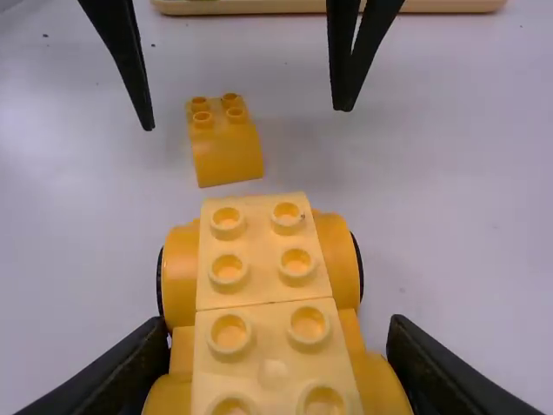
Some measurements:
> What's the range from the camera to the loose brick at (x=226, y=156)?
The depth is 15.9 centimetres.
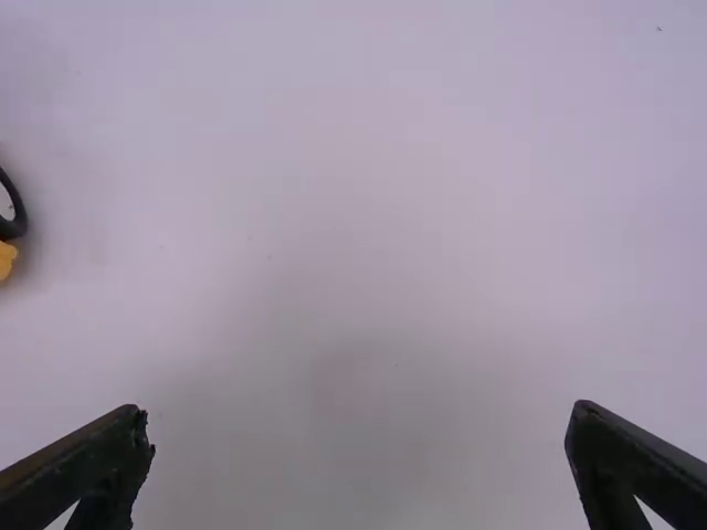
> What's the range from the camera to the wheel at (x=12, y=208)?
The depth is 12.8 centimetres.
